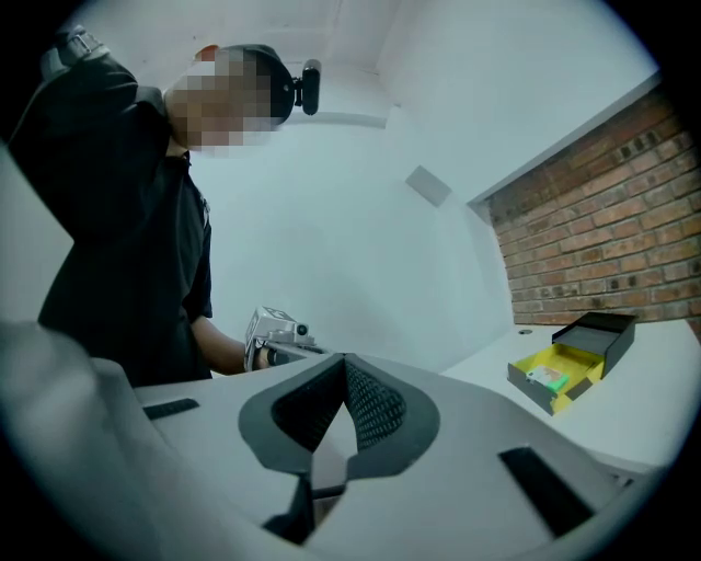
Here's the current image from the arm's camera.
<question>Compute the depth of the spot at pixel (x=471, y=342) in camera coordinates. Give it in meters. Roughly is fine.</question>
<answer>Estimated at 0.66 m.</answer>
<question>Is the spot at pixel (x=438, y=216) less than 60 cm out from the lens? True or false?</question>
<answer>False.</answer>
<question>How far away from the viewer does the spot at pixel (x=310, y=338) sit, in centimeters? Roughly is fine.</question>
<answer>Around 26 cm.</answer>
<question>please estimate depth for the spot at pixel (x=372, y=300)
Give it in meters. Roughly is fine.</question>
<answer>Somewhere near 0.67 m.</answer>
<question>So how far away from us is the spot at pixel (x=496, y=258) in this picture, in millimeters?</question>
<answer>Roughly 671 mm from the viewpoint.</answer>
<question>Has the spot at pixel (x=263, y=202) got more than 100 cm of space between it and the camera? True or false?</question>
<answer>False.</answer>
